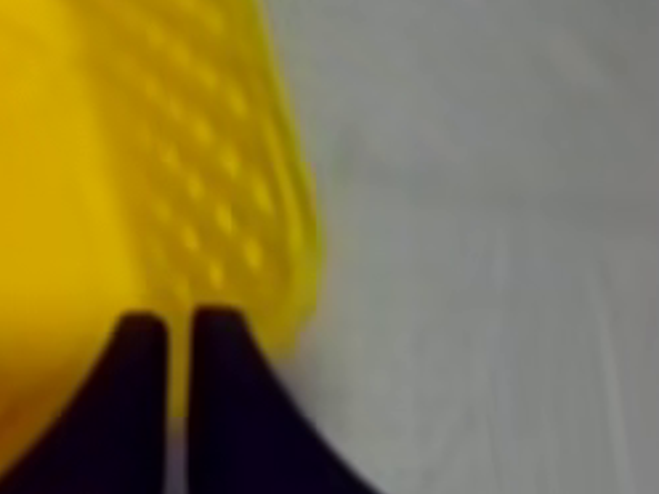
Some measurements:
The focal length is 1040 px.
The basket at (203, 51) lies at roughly 12 in from the camera.
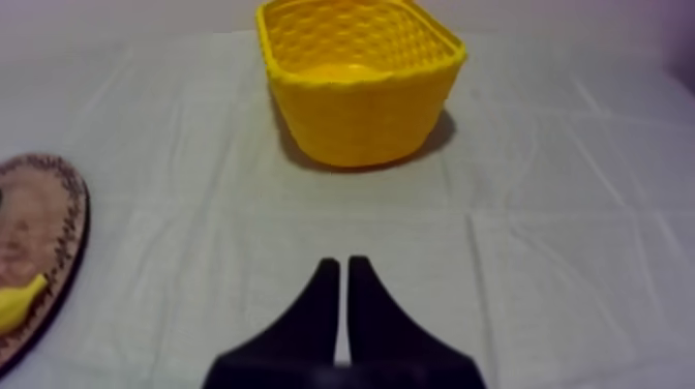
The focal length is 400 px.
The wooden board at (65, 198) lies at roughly 13 in from the camera.
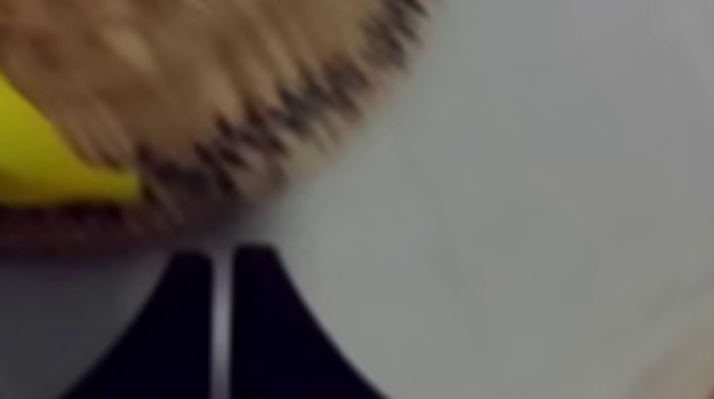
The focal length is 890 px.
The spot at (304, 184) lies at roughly 12 in from the camera.
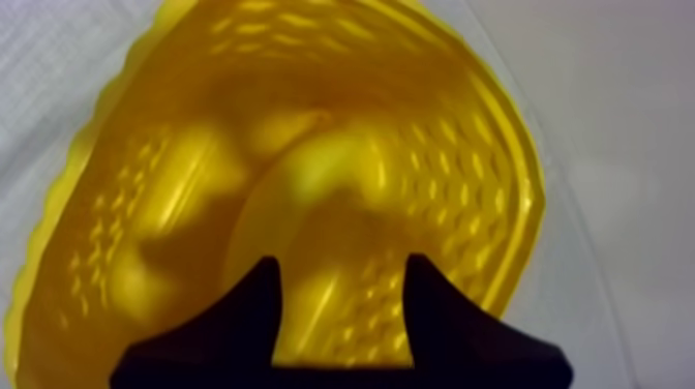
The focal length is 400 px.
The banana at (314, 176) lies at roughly 9 in from the camera.
